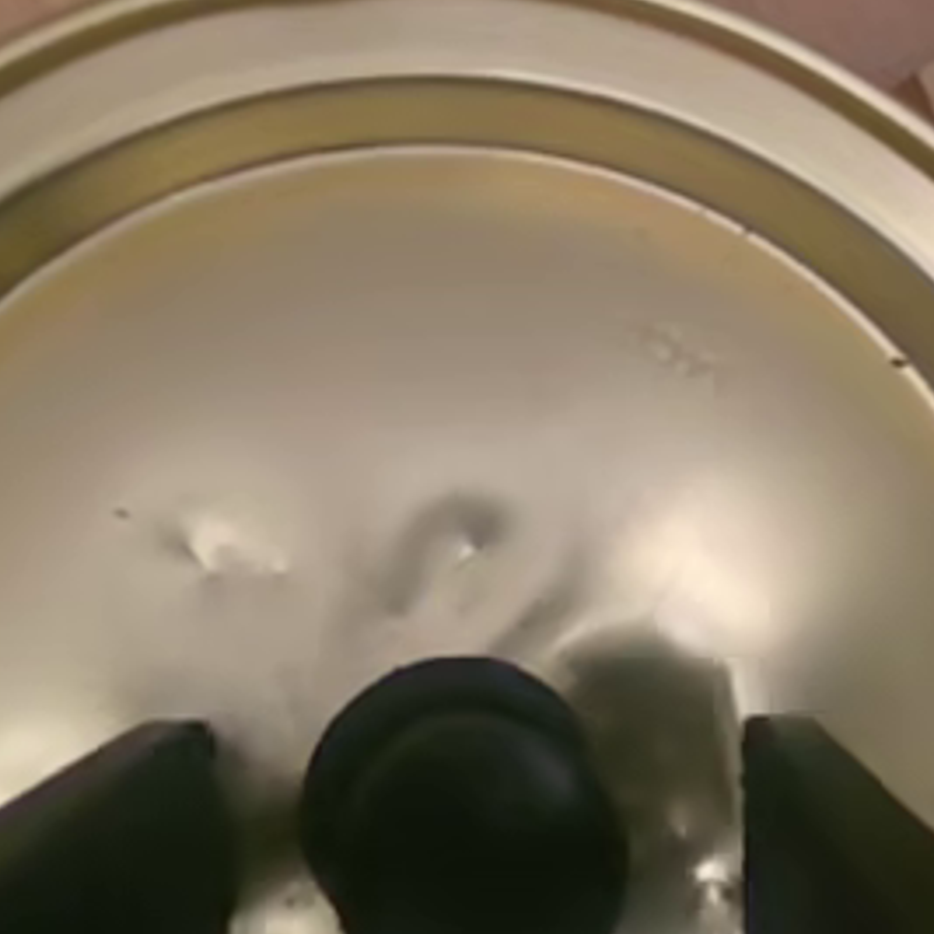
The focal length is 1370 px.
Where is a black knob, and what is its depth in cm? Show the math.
Location: (467, 834)
Edges: (329, 904), (601, 768)
Apparent size = sqrt((601 - 329)**2 + (904 - 768)**2) = 304 px
Physical size ~ 2.4 cm
Distance = focal length * physical size / apparent size = 1370 * 2.4 / 304 = 10.8 cm
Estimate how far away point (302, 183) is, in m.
0.139
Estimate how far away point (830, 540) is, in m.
0.144
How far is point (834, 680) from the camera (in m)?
0.141
